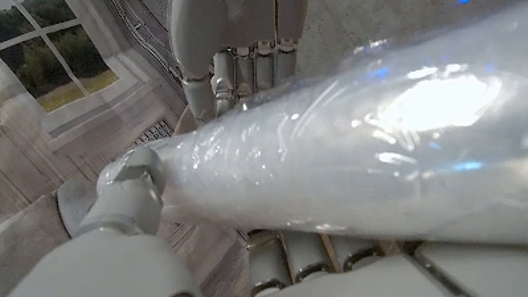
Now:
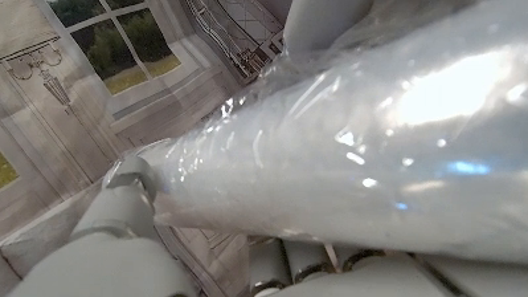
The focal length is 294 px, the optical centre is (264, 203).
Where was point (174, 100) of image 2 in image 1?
[113, 114]
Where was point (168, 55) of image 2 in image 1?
[105, 70]
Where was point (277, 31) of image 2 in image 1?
[214, 42]
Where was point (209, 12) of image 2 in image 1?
[145, 27]
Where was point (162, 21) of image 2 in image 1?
[96, 37]
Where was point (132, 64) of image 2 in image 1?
[67, 81]
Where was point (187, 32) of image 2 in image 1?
[123, 47]
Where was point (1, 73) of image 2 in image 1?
out of view
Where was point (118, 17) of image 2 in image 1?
[48, 35]
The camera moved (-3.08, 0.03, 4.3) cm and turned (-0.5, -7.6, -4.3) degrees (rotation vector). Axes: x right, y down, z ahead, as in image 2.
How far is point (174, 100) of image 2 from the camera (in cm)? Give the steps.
In image 1: (113, 114)
Lens distortion: small, but non-square pixels can throw off triangulation
Depth by eye ≈ 61.0 cm
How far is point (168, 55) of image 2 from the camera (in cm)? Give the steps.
In image 1: (105, 70)
Lens distortion: small, but non-square pixels can throw off triangulation
Depth by eye ≈ 62.7 cm
